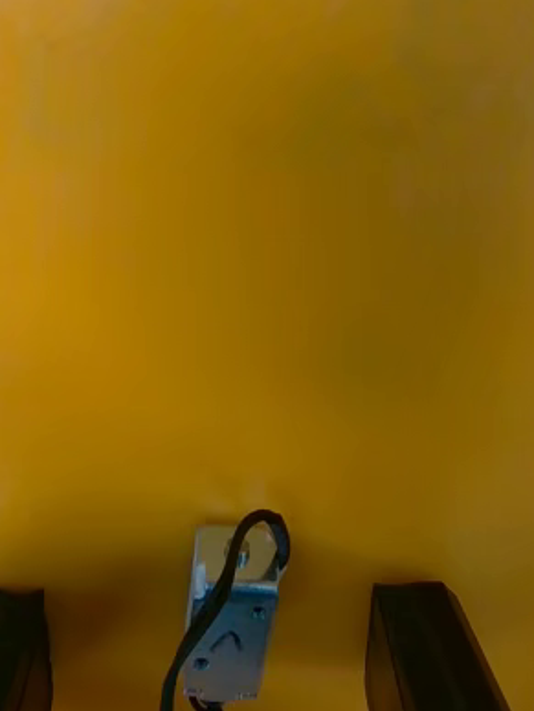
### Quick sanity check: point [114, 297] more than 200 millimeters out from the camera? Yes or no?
no

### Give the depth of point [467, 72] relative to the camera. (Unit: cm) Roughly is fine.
7 centimeters

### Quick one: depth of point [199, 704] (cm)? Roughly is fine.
11 centimeters

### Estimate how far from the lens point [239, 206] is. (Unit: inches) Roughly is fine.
3 inches

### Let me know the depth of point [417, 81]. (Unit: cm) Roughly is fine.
7 centimeters

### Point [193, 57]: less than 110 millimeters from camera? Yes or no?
yes

